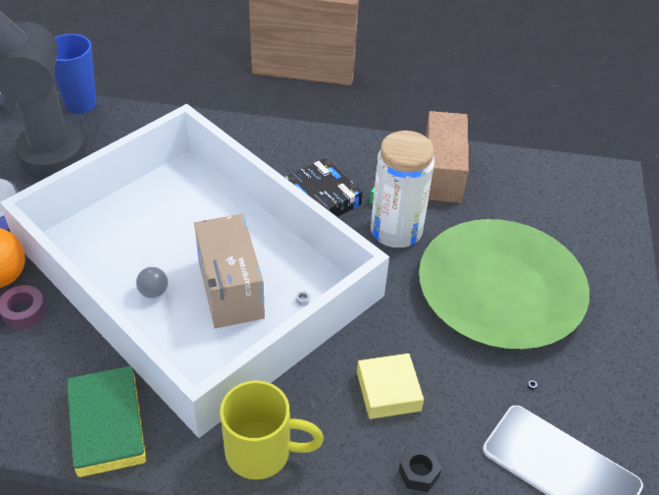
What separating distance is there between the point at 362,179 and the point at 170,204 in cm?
27.9

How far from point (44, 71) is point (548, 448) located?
0.768 metres

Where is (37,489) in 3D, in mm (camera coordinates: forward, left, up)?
(1630, 576, -478)

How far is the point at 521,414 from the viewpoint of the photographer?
94.9 centimetres

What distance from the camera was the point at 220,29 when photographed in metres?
2.722

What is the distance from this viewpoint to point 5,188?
1.127 meters

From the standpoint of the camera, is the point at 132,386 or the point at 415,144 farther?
the point at 415,144

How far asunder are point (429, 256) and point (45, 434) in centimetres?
51.5

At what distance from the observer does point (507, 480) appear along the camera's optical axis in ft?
2.961

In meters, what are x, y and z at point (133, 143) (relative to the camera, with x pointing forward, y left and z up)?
(1.149, 0.271, 0.144)

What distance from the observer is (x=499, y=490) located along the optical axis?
89.5cm

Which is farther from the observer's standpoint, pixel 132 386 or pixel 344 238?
pixel 344 238

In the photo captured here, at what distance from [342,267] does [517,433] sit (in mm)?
303

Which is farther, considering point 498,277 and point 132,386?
point 498,277

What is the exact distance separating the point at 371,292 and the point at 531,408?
0.760 feet

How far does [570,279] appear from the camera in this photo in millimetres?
1077

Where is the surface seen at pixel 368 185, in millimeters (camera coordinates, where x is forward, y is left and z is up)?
(1206, -56, 90)

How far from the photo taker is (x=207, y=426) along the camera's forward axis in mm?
921

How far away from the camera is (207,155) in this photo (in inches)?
47.49

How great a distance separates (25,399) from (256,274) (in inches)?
11.82

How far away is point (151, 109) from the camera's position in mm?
1306
